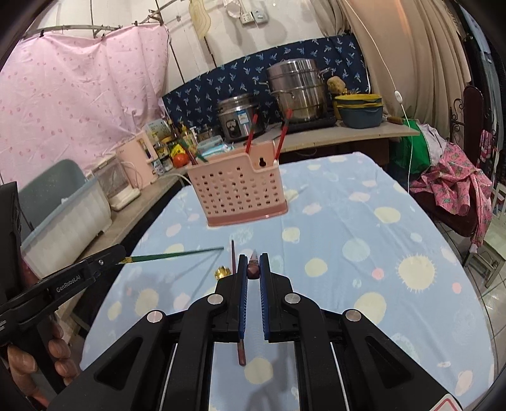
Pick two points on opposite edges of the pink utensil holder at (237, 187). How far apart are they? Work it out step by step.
Physical span ~ 17.8 cm
Opposite edges: (197, 195), (280, 176)
Apparent span = sqrt((280 - 197)**2 + (195 - 176)**2) = 85 px
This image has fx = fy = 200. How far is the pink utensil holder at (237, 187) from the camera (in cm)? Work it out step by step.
Depth = focal length * physical span / apparent span = 200 * 17.8 / 85 = 41.9 cm
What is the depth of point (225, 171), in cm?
36.7
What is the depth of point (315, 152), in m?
0.769
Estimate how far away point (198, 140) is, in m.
1.234
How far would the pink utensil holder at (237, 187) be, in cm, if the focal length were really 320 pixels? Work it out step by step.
Depth = focal length * physical span / apparent span = 320 * 17.8 / 85 = 67.0 cm
